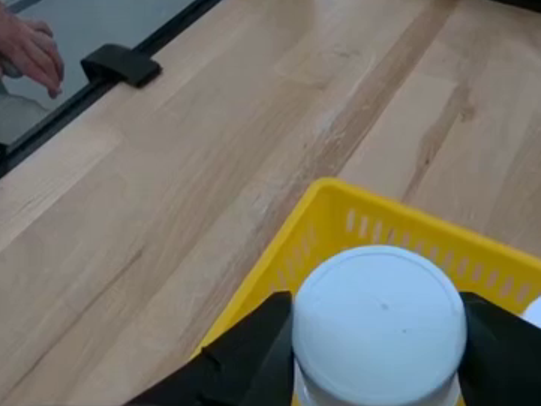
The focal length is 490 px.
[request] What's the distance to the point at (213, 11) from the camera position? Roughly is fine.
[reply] ~434 mm
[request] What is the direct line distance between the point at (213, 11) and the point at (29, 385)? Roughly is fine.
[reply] ~325 mm
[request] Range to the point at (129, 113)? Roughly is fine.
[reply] ~356 mm
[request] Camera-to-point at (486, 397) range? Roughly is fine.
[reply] ~80 mm
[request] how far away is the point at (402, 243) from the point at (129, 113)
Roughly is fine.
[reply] ~224 mm
